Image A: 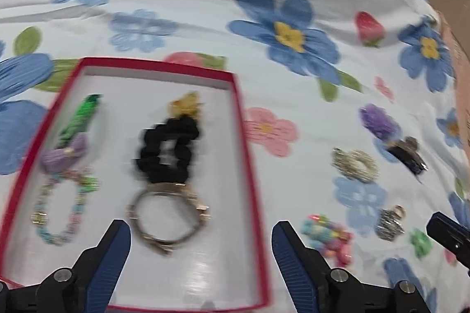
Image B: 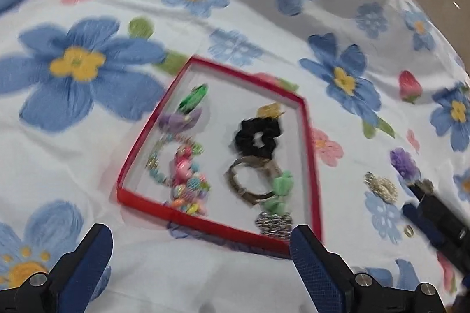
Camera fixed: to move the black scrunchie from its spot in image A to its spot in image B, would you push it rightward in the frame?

Yes.

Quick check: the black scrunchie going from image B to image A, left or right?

Left.

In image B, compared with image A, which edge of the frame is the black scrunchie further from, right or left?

Left.

